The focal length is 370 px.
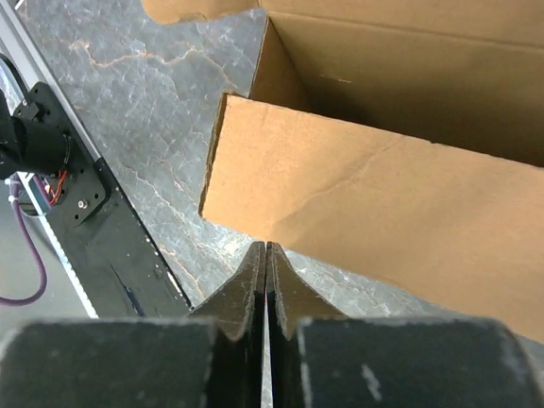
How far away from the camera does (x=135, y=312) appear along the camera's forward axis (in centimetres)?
42.0

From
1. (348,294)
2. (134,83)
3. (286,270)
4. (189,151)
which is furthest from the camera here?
(134,83)

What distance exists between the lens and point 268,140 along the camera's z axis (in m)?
0.16

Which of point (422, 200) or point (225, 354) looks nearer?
point (225, 354)

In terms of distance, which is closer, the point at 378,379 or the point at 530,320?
the point at 378,379

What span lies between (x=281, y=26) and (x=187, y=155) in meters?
0.25

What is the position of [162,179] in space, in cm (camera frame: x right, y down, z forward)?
(-12.3, -2.7, 41.6)

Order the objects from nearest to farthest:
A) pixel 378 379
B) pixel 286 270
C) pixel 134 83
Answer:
pixel 378 379 → pixel 286 270 → pixel 134 83

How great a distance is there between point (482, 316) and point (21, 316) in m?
0.56

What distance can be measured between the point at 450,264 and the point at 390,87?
110mm

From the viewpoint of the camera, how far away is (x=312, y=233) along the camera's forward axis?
15.8 cm

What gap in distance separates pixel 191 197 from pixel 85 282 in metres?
0.18

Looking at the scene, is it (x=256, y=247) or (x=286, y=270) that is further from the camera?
(x=256, y=247)

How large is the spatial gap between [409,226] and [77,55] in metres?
0.49

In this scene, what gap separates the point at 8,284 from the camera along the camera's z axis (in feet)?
1.65

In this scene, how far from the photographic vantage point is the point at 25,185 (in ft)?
1.64

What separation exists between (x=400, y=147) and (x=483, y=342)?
116mm

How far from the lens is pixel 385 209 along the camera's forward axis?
0.15 meters

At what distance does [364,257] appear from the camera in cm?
15.3

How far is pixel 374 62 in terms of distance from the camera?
18.7 cm

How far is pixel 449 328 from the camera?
0.110ft

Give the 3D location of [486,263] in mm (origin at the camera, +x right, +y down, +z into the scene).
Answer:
(81, 22, 138)

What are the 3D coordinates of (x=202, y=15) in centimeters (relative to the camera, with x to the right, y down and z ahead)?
(-3.2, -8.7, 17.0)
